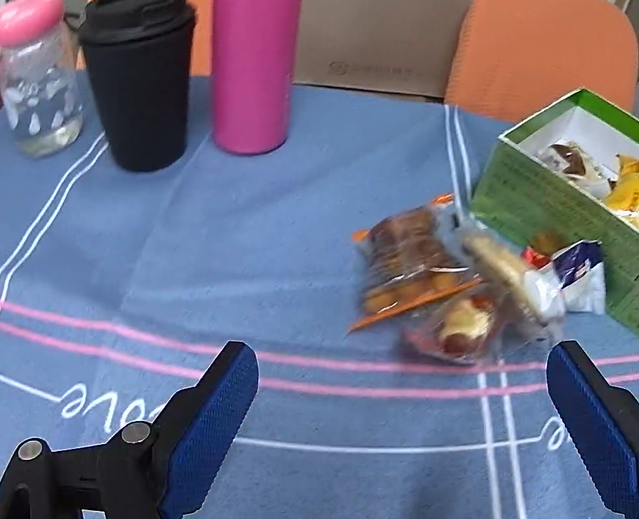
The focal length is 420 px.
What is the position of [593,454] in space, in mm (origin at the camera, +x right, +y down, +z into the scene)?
(59, 47, 73)

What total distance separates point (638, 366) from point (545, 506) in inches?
4.93

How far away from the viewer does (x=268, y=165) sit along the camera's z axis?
31.4 cm

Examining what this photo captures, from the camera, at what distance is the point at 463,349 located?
0.613ft

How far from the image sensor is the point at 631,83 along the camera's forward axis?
555mm

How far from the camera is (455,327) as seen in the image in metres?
0.190

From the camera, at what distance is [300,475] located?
0.574 feet

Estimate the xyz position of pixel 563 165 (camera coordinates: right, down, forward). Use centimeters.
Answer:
(21.3, -8.2, 31.6)

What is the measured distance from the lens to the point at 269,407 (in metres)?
0.196

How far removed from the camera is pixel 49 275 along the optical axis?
8.98 inches

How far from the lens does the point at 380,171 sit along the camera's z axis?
32.0 centimetres

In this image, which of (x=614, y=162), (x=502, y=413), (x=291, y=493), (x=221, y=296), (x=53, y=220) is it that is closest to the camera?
(x=291, y=493)

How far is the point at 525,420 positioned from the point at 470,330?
0.213ft

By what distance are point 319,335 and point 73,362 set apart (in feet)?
0.460

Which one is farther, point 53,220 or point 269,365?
point 53,220

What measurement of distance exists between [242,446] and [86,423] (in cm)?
8.2

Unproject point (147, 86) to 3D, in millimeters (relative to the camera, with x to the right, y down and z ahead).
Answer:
(-118, -109, 244)

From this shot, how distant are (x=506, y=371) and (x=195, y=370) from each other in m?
0.169

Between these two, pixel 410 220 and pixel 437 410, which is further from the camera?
pixel 410 220

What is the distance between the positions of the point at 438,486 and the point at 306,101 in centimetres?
34.2

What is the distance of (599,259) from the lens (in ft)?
0.719

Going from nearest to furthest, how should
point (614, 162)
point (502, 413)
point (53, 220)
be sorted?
point (502, 413)
point (53, 220)
point (614, 162)

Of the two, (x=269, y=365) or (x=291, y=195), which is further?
(x=291, y=195)
